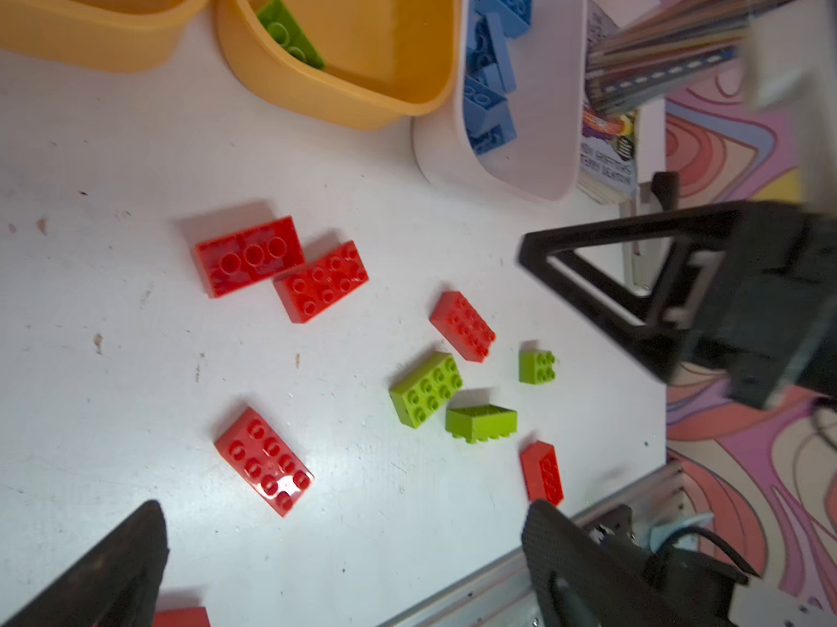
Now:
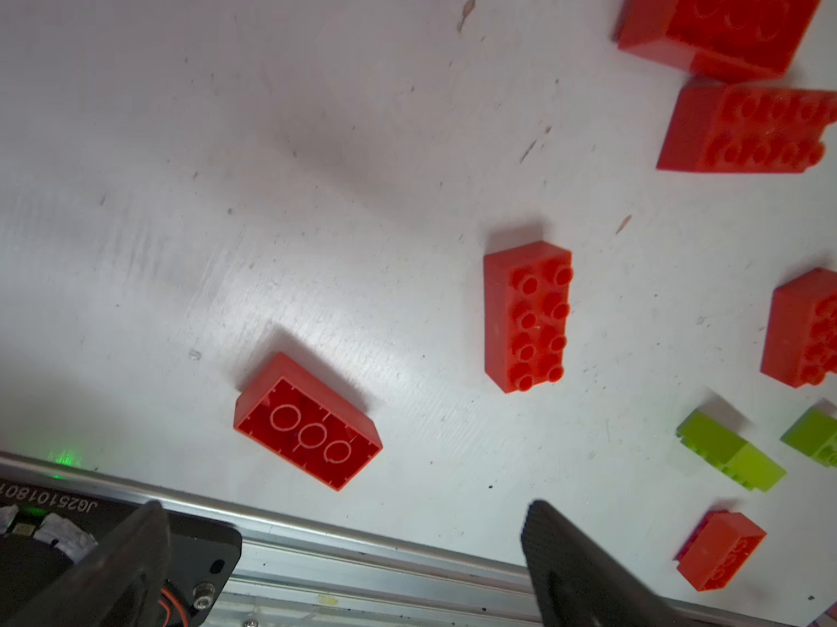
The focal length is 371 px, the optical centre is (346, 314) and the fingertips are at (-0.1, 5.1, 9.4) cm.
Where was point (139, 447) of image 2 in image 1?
out of view
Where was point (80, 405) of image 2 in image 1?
out of view
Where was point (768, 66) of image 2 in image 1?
[294, 262]
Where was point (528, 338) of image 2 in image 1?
[268, 476]
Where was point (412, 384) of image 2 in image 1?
[223, 555]
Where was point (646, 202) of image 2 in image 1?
[303, 341]
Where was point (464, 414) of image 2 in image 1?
[281, 540]
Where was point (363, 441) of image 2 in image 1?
out of view
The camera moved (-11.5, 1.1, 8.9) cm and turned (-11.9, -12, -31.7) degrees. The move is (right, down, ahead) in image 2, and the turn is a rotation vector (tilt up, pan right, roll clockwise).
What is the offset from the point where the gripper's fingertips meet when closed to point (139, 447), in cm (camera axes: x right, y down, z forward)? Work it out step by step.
Match in image 1: out of view, so can't triangulate
Depth by eye ≈ 17.6 cm
Right of the camera ≈ -9.9 cm
Down from the camera ≈ 5.9 cm
From the fingertips = (right, down, depth) - fingertips = (-9.9, 5.9, 17.6) - (-0.1, 5.1, 9.4) = (-9.8, 0.8, 8.2) cm
Between the fingers? no
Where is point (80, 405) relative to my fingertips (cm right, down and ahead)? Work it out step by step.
Match in image 1: out of view, so can't triangulate
Depth by eye ≈ 16.2 cm
Right of the camera ≈ -11.7 cm
Down from the camera ≈ 3.8 cm
From the fingertips = (right, down, depth) - fingertips = (-11.7, 3.8, 16.2) - (-0.1, 5.1, 9.4) = (-11.6, -1.3, 6.8) cm
Between the fingers? no
